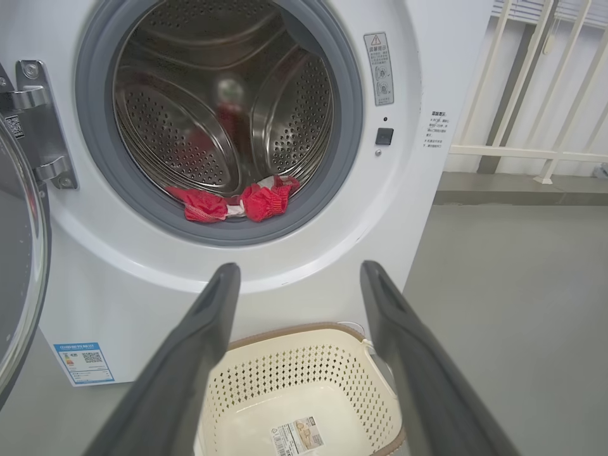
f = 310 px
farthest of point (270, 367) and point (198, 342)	point (270, 367)
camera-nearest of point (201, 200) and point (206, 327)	point (206, 327)
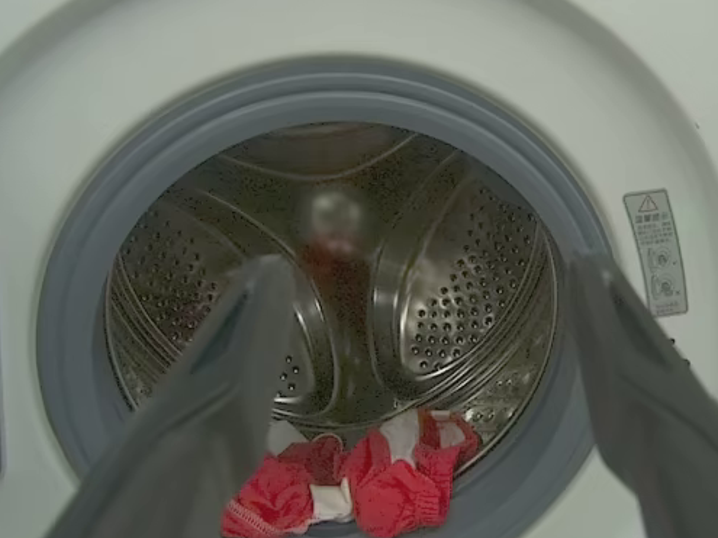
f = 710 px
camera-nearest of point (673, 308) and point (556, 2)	point (556, 2)
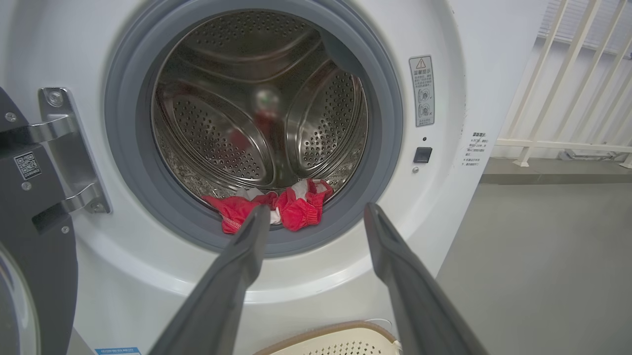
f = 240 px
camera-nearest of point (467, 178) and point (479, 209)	point (467, 178)
